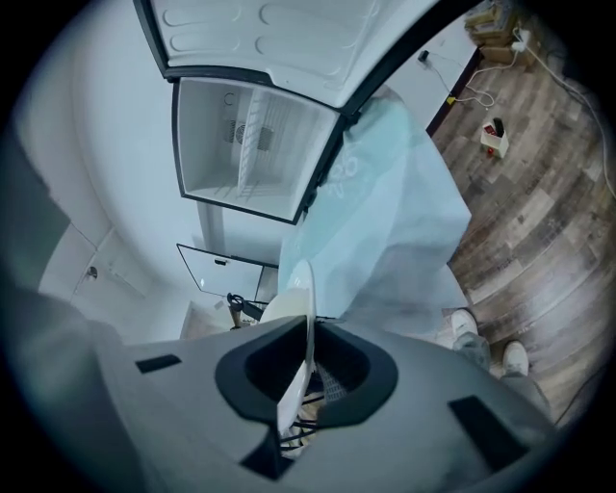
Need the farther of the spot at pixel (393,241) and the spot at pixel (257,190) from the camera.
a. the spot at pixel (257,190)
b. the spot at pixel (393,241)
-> a
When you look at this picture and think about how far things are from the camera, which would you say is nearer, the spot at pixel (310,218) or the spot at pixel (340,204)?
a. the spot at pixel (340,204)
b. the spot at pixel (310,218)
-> a
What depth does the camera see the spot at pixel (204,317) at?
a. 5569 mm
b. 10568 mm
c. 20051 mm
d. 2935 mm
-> d
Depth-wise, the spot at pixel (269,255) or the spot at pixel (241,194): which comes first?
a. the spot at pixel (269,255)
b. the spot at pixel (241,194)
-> b
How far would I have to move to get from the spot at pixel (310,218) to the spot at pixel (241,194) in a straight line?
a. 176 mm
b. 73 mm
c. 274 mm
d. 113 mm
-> c
